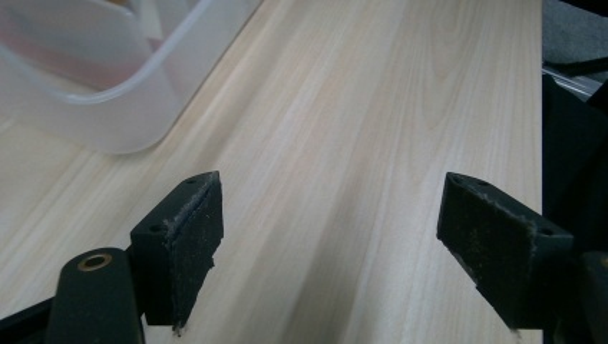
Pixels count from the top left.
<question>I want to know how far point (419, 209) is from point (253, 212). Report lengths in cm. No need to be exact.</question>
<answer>My estimate is 8 cm.</answer>
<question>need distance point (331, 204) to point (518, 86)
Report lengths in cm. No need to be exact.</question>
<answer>I get 16 cm.</answer>
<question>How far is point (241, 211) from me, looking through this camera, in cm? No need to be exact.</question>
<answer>The camera is 15 cm from point (241, 211).</answer>
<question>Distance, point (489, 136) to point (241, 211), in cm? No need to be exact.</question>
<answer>That's roughly 15 cm.</answer>
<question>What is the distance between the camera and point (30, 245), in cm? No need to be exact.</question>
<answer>Roughly 13 cm.</answer>
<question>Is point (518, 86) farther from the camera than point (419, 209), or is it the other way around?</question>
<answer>point (518, 86)</answer>
